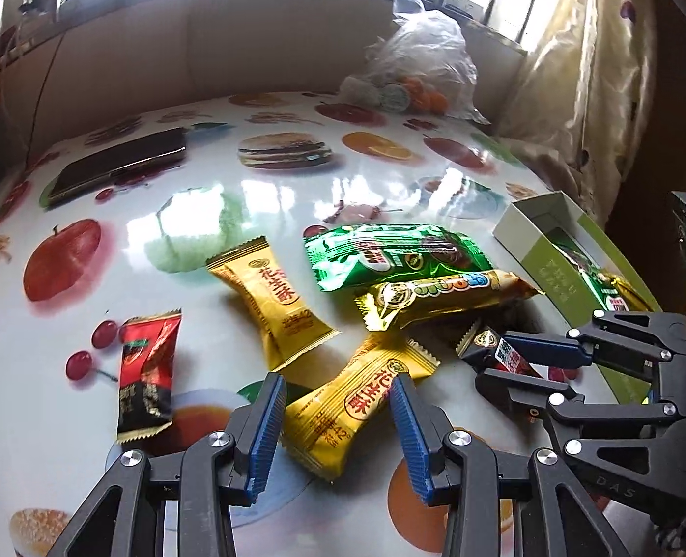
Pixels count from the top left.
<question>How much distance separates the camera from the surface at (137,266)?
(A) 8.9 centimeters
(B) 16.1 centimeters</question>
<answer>(B) 16.1 centimeters</answer>
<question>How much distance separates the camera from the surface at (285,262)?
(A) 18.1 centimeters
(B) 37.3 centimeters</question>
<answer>(A) 18.1 centimeters</answer>
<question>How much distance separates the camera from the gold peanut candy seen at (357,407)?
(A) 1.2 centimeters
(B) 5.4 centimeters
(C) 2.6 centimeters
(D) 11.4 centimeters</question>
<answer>(D) 11.4 centimeters</answer>
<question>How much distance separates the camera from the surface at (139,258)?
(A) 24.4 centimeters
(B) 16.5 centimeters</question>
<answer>(B) 16.5 centimeters</answer>
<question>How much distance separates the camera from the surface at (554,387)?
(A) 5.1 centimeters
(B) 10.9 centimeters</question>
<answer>(B) 10.9 centimeters</answer>
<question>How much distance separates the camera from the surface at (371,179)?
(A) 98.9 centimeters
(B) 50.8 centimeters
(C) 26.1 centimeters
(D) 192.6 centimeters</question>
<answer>(C) 26.1 centimeters</answer>
